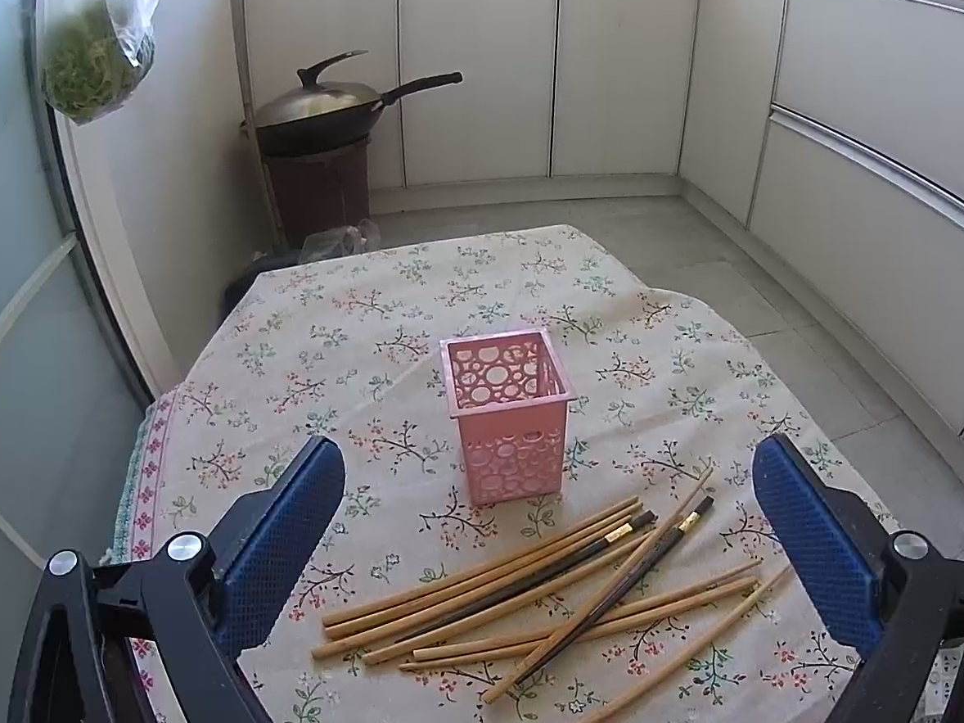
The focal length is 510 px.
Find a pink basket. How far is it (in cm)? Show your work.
Position in the image: (508, 386)
Edges: (501, 334), (526, 496)
Span in the image = √((526 - 501)² + (496 - 334)²) = 164 px
True span ≈ 12.0 cm
Depth = focal length · true span / span in the image = 510 · 12.0 / 164 = 37.3 cm
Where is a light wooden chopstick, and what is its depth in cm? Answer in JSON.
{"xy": [731, 618], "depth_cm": 26.6}
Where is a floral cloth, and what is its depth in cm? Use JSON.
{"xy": [331, 348], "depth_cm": 47.4}
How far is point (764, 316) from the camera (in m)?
1.037
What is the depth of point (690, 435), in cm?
40.7
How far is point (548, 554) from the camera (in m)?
0.312
